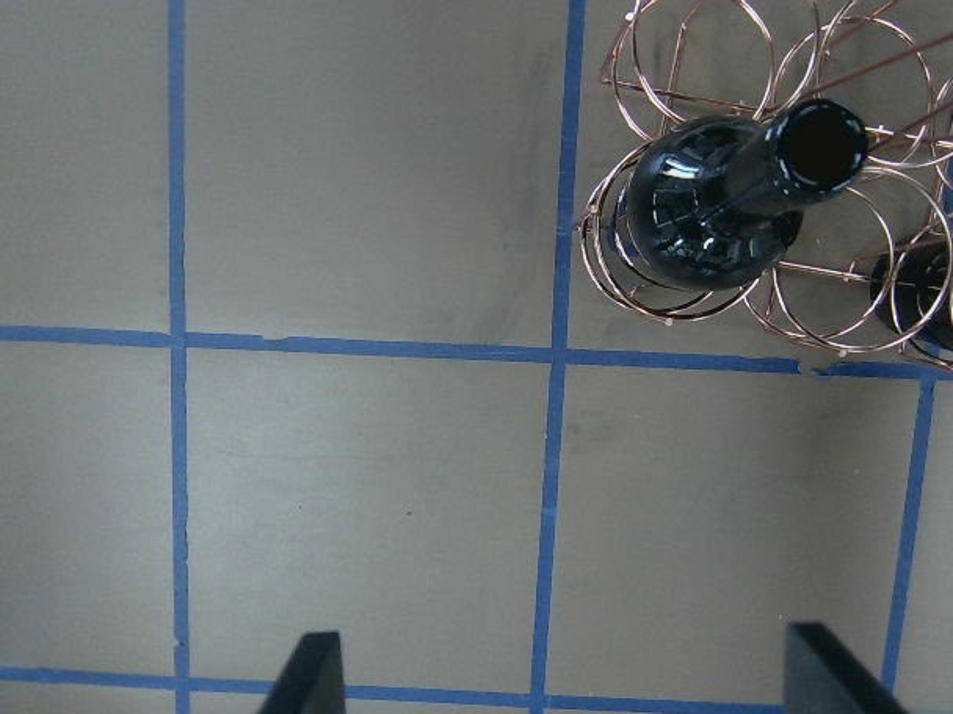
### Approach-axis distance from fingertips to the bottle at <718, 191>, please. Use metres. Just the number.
0.109

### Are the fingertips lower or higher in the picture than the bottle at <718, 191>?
lower

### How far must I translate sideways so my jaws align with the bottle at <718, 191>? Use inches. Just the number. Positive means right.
2.5

